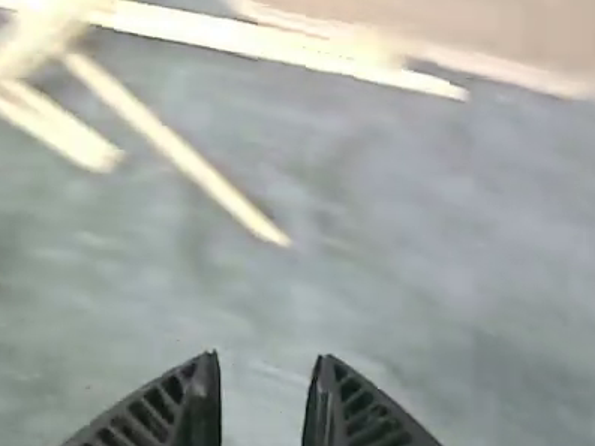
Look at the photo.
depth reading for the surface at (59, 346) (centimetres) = 23.1
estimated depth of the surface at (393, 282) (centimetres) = 22.4
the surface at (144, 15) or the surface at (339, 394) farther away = surface at (144, 15)
